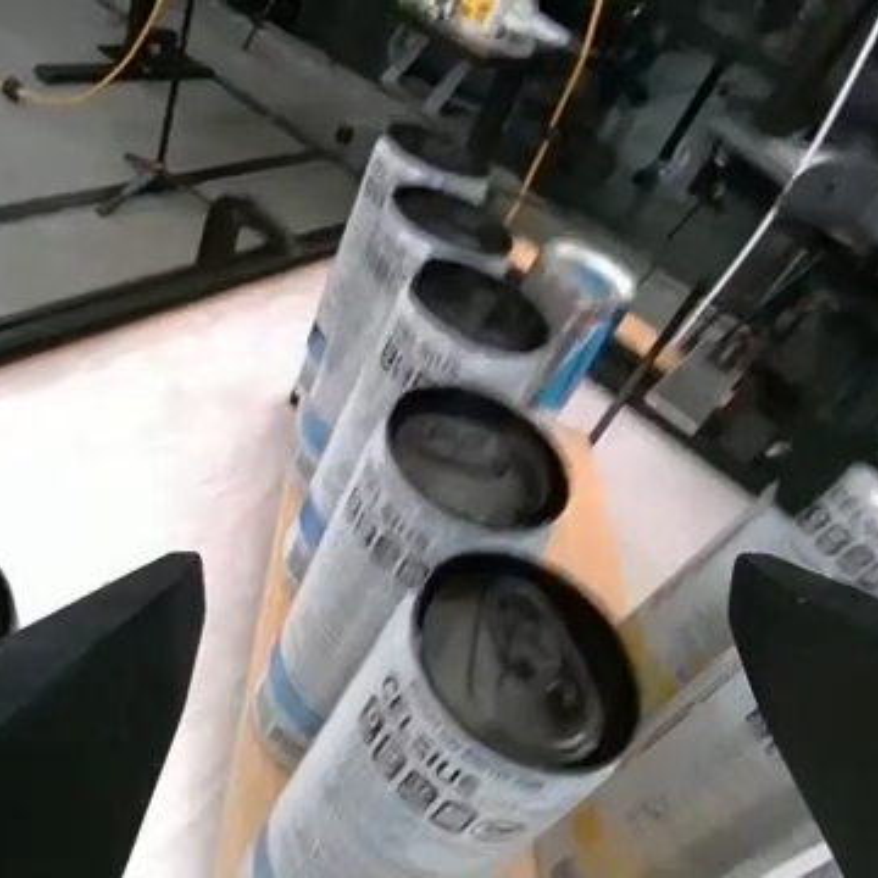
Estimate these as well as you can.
For the fingertips to be even with the can @ (484, 728), the arm must advance 32 mm.
For a straight-on approach to the can @ (484, 728), shift the end effector 8 mm right and 51 mm down.
